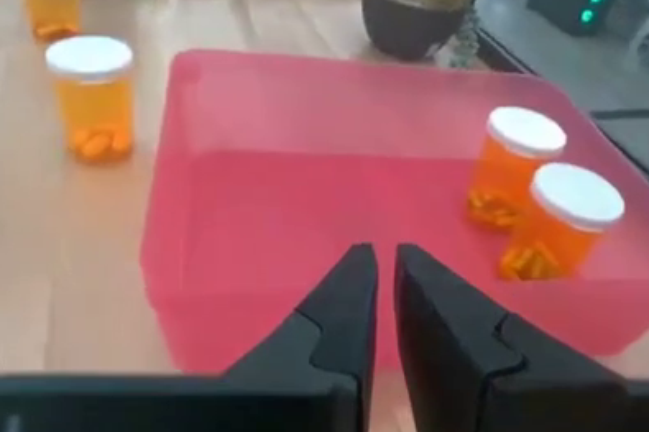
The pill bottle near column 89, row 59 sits 290 millimeters from the camera.
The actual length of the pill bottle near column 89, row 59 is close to 73 millimeters.
